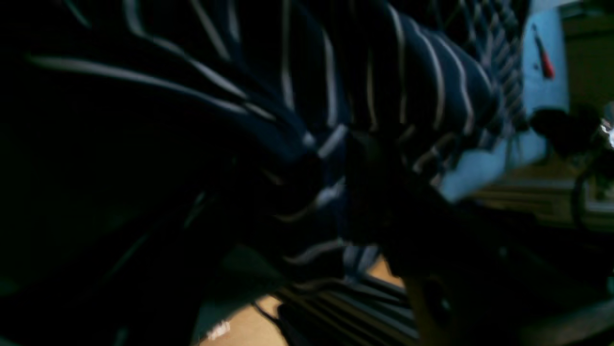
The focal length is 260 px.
Tell me if pixel (x=339, y=306) is nearer to the camera than 200 mm.
Answer: no
Calculate the distance from pixel (x=339, y=306) to pixel (x=557, y=220). Reply in plain English.
Answer: Looks like 888 mm.
Based on this photo, what's the distance between pixel (x=356, y=312) and pixel (x=544, y=39)? Reply in plain English.
Answer: I get 734 mm.
Depth-wise, pixel (x=544, y=39) or pixel (x=394, y=301): which comes first? Reply in plain English.
Answer: Going with pixel (x=394, y=301).
Tell me the distance from the viewpoint to pixel (x=356, y=312). Reply in plain English.
Answer: That's 274 mm.
Camera-to-pixel (x=108, y=215) range? Reply in plain English.
Answer: Roughly 95 mm from the viewpoint.
What's the straight distance from pixel (x=521, y=194) over to pixel (x=108, y=215)? Reply in plain English.
Answer: Approximately 1075 mm.
